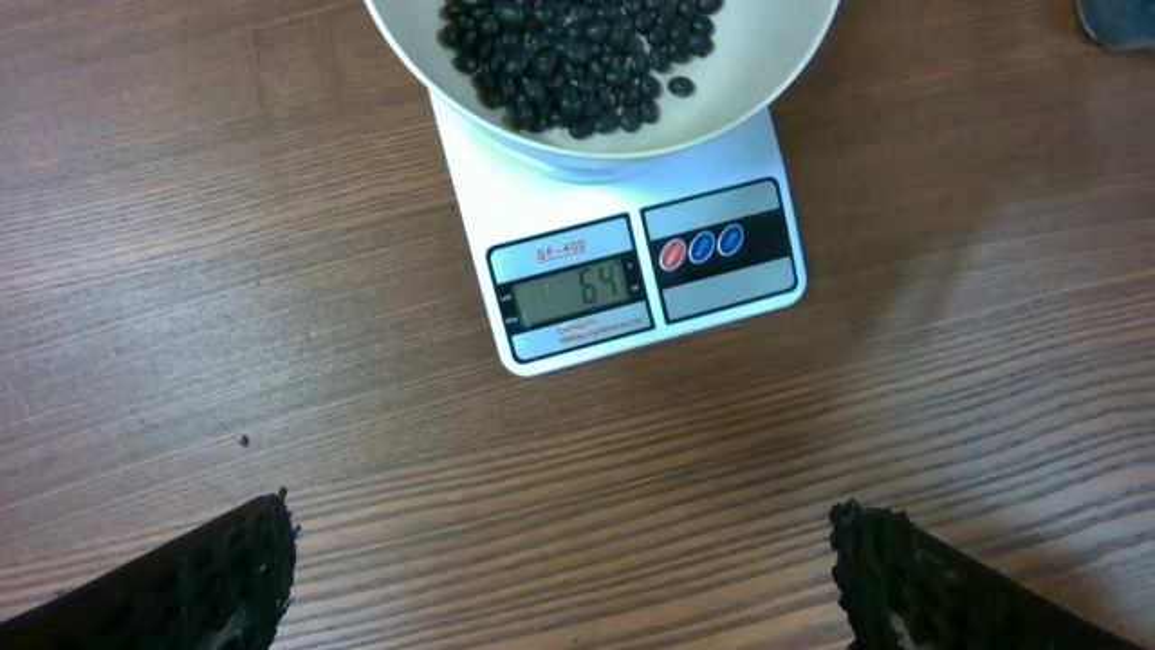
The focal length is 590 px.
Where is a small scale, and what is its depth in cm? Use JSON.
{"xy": [623, 262], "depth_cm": 27.2}
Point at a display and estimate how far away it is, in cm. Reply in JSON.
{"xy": [587, 287], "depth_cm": 27.1}
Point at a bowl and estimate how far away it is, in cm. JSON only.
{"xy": [771, 29], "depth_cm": 22.1}
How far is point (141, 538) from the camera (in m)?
0.27
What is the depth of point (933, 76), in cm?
30.7
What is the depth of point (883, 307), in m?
0.30
